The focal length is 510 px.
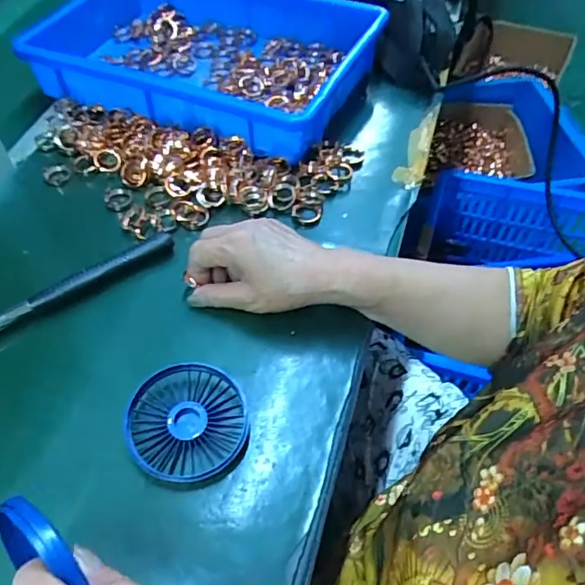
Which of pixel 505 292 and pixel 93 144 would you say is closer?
pixel 505 292

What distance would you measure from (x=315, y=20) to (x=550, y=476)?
58.5cm

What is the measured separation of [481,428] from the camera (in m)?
0.277

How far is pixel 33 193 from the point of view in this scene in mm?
510

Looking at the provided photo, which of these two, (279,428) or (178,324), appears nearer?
(279,428)

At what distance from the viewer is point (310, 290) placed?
393 millimetres

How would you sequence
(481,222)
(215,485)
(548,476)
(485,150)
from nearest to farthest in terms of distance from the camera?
(548,476) < (215,485) < (481,222) < (485,150)

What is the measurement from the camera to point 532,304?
0.404 metres

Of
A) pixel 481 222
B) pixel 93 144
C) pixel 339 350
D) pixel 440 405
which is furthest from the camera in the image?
pixel 481 222

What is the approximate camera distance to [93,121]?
21.91 inches

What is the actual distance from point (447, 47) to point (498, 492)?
1.984 ft

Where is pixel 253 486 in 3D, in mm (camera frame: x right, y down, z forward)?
(-27, 136, 344)

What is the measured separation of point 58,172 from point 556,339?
1.544ft

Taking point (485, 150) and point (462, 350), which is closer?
point (462, 350)

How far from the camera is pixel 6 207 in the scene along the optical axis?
1.658ft

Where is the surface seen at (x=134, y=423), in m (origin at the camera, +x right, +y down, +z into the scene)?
(-0.115, 0.095, 0.358)

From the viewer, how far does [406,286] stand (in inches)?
15.98

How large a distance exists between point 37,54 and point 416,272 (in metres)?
0.440

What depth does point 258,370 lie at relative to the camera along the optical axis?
15.80 inches

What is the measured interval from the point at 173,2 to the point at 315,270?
0.471m

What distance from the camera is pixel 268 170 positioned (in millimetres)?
516

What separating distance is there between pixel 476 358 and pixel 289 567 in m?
0.232

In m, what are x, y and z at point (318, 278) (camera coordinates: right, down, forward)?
(0.019, -0.009, 0.390)
